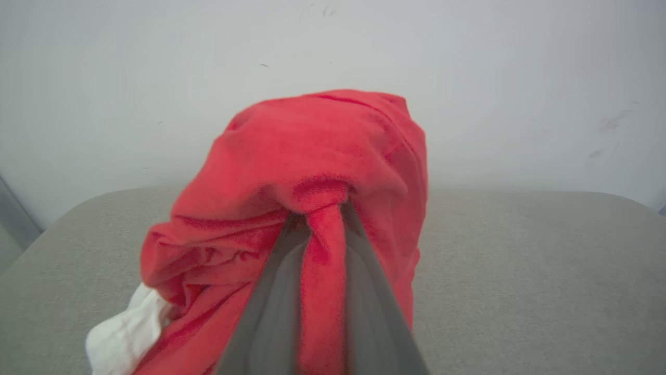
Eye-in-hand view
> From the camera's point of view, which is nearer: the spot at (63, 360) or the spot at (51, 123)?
spot at (63, 360)
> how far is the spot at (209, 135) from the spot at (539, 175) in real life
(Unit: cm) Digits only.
82.1
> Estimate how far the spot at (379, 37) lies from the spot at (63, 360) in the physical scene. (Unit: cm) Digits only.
56.3
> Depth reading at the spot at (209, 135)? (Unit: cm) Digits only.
51.1
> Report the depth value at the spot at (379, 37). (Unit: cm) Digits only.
44.1
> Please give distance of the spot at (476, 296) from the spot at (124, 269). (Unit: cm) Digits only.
38.9
